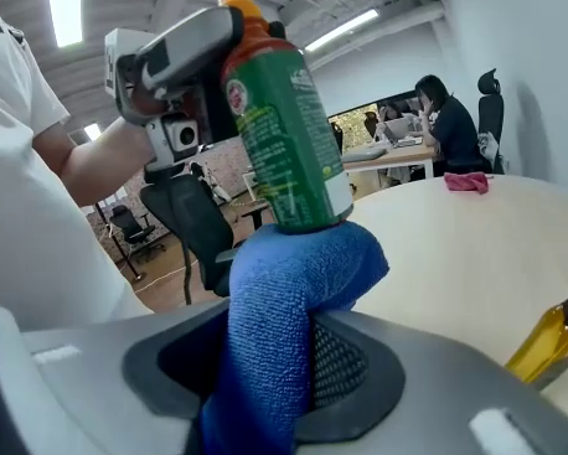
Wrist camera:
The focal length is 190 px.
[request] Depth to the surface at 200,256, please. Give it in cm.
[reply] about 87.3 cm
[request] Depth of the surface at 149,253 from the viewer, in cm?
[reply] about 366.8 cm
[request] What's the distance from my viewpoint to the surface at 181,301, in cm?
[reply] about 189.3 cm
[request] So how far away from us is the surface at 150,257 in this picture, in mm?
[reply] about 3435 mm
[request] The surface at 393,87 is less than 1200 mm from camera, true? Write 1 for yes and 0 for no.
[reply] 0
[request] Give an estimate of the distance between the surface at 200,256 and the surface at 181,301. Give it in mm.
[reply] about 1446 mm
